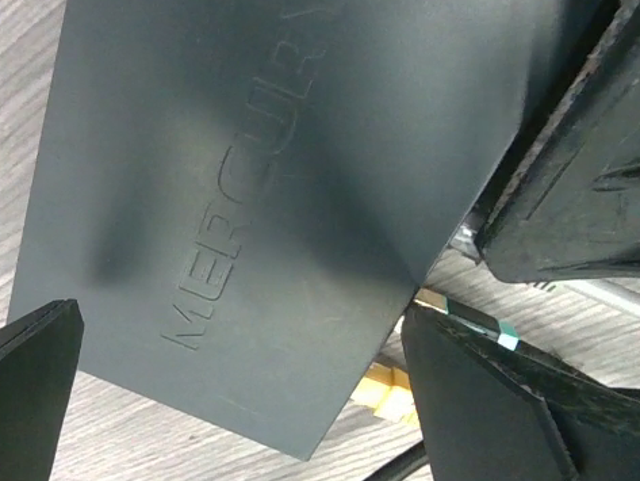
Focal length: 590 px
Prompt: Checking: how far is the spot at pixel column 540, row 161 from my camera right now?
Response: 0.121m

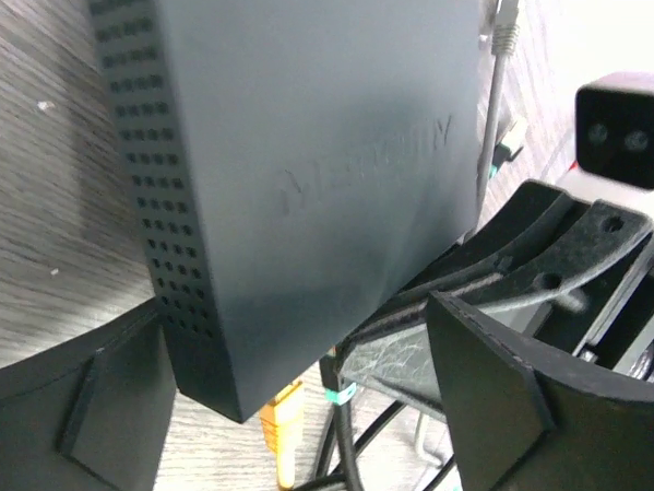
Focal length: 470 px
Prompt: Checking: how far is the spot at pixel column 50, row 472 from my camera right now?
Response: 0.074m

